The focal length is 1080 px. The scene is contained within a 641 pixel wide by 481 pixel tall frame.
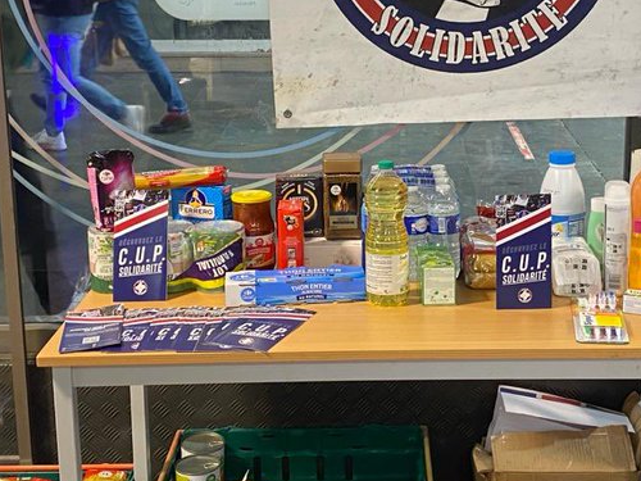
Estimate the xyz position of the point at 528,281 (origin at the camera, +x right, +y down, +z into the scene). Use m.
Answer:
(0.44, 0.08, 2.26)

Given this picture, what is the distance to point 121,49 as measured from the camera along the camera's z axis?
2.84 metres

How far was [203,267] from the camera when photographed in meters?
2.41

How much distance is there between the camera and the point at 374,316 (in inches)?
89.4

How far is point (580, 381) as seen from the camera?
3.01 metres

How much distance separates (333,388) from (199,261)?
765 mm

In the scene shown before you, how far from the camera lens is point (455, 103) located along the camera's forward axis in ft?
9.08

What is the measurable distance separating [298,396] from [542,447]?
2.28ft

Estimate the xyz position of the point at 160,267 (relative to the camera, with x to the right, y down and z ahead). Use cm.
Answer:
(-34, 6, 234)

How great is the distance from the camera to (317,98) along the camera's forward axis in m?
2.78

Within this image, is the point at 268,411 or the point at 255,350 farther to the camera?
the point at 268,411

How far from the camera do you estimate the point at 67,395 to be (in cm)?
219

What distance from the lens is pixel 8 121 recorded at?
9.37 feet

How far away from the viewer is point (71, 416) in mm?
2216

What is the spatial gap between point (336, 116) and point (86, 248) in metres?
0.79

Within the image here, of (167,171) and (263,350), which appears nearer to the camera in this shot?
(263,350)

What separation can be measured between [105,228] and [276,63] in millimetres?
657

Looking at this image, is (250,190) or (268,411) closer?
(250,190)

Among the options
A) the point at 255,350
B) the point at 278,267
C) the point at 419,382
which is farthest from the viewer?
the point at 419,382

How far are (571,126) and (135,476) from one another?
4.74 feet

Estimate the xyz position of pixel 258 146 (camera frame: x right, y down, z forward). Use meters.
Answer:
(-0.17, -0.25, 2.90)

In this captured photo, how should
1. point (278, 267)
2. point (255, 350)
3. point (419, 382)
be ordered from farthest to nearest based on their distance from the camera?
point (419, 382) → point (278, 267) → point (255, 350)

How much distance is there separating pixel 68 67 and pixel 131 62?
0.54 ft
